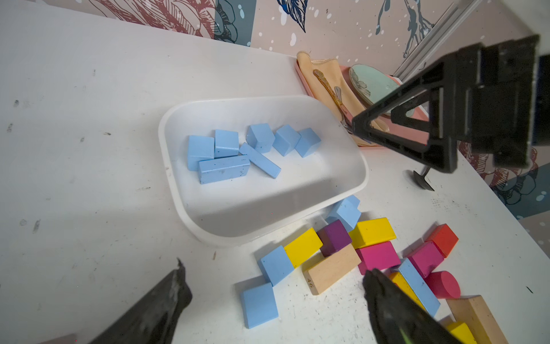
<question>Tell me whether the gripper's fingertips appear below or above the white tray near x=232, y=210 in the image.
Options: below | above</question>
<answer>below</answer>
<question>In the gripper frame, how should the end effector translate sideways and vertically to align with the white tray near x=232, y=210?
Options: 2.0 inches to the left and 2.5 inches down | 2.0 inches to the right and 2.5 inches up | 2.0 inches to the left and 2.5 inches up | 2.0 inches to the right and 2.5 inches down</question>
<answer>2.0 inches to the left and 2.5 inches down</answer>
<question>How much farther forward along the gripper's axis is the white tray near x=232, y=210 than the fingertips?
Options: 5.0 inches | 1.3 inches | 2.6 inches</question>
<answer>5.0 inches</answer>
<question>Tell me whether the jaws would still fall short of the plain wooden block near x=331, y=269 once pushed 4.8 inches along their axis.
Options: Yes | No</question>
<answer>No</answer>
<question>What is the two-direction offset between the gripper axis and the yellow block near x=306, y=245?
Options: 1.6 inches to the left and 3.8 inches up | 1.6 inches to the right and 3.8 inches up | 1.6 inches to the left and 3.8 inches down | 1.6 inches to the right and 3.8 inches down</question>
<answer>1.6 inches to the right and 3.8 inches down</answer>
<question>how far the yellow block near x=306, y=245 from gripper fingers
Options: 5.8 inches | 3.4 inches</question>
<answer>5.8 inches</answer>
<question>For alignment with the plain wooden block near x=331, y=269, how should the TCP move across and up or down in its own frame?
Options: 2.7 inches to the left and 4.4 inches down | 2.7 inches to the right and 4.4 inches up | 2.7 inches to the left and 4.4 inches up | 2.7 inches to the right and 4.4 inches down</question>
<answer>2.7 inches to the right and 4.4 inches down</answer>
